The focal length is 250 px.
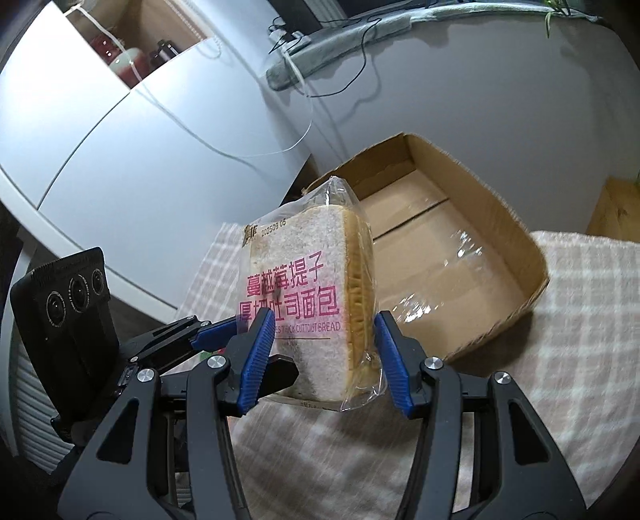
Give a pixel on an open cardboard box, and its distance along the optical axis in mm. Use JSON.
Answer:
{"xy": [500, 224], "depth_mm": 179}

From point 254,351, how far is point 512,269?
0.734ft

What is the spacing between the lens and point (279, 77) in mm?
538

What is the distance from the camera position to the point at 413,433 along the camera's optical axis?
0.161 metres

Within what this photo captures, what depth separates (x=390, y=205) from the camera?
0.309m

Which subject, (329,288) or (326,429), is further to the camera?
(326,429)

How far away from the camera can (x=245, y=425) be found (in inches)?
9.37

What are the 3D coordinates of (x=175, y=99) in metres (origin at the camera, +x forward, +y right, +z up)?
(0.408, -0.335, 0.350)

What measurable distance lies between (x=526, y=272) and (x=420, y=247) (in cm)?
12.3

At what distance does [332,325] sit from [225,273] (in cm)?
37.0

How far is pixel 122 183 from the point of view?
0.356 metres

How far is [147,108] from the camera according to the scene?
1.187 ft

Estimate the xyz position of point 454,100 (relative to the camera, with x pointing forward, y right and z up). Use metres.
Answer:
(0.427, 0.306, 0.350)

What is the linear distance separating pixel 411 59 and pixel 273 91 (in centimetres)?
38.4

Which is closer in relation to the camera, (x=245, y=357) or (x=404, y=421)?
(x=245, y=357)

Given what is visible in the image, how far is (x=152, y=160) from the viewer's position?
40.1cm

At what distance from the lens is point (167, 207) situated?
446 mm

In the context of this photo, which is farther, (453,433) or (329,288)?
(329,288)
